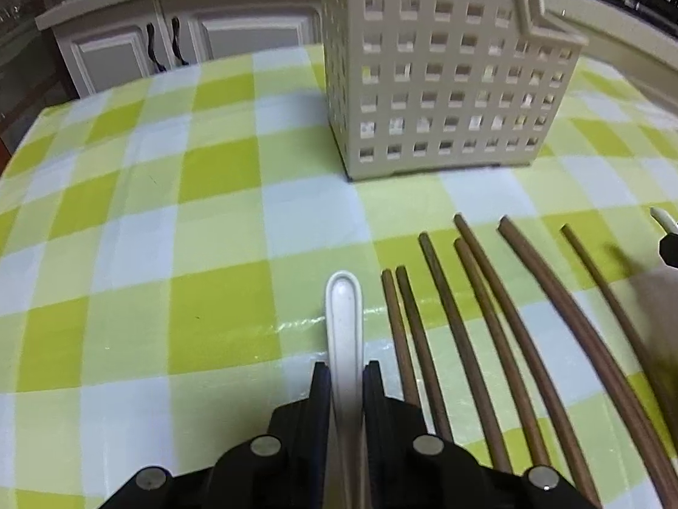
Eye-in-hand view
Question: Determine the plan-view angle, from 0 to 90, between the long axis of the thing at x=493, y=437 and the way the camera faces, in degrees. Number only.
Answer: 16

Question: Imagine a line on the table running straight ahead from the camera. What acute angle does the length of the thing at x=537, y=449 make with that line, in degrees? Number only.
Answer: 11

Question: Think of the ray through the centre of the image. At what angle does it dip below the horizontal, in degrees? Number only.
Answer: 54

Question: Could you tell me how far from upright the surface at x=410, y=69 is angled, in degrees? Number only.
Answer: 1

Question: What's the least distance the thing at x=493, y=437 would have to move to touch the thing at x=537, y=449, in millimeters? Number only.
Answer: 11

